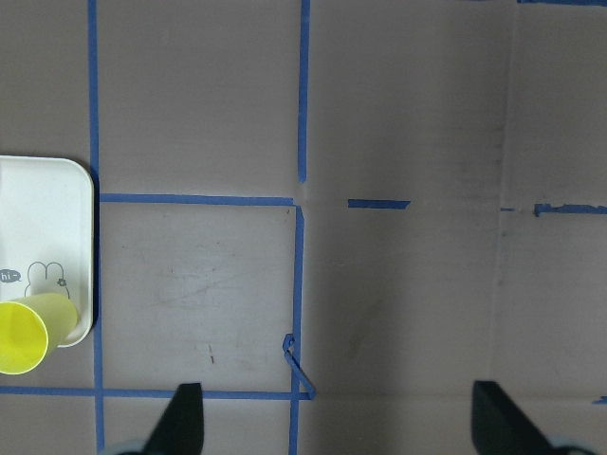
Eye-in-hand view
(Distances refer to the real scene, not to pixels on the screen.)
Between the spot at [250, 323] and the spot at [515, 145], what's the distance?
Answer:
About 380 mm.
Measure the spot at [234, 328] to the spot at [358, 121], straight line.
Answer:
About 287 mm.
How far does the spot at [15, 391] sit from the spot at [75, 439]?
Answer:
About 94 mm.
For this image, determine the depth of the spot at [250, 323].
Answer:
About 532 mm.
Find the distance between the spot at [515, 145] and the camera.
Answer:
About 516 mm.
